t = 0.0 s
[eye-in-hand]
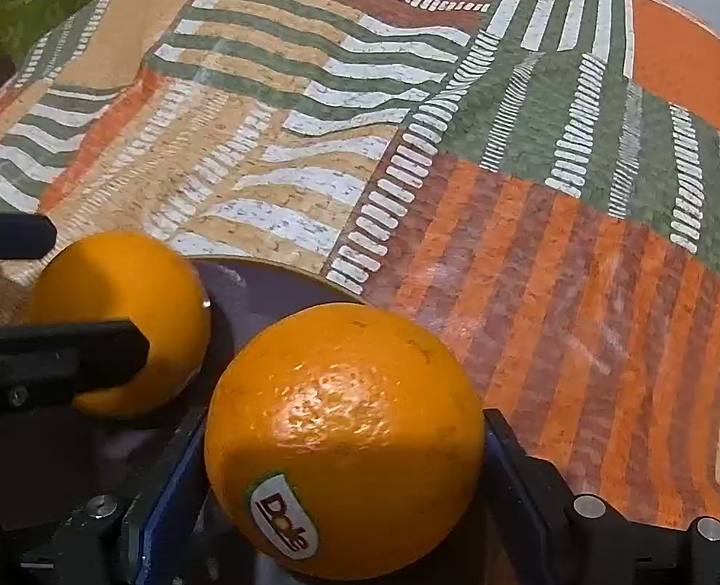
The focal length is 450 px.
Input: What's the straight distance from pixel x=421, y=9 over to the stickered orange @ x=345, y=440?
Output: 29.3 centimetres.
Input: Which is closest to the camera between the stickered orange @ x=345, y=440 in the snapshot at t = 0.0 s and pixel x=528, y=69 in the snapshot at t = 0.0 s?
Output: The stickered orange @ x=345, y=440 in the snapshot at t = 0.0 s.
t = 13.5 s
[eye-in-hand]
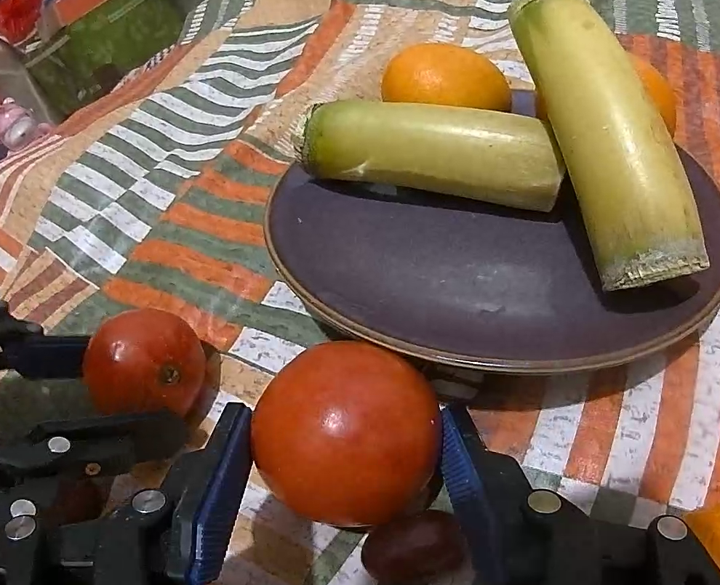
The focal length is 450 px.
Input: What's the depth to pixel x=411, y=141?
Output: 16.6 centimetres.
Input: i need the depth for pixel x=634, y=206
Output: 10.9 centimetres.
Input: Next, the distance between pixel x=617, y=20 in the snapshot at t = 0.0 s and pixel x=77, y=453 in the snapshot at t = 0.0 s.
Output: 42.5 centimetres.
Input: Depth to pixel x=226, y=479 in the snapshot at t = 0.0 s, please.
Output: 8.6 centimetres.
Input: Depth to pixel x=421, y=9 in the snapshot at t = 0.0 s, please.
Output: 26.4 centimetres.
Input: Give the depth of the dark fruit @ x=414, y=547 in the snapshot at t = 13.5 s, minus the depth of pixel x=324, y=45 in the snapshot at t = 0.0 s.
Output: -15.6 centimetres.
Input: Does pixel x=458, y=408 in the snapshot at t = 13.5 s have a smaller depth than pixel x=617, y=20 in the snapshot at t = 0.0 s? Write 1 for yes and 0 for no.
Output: 1
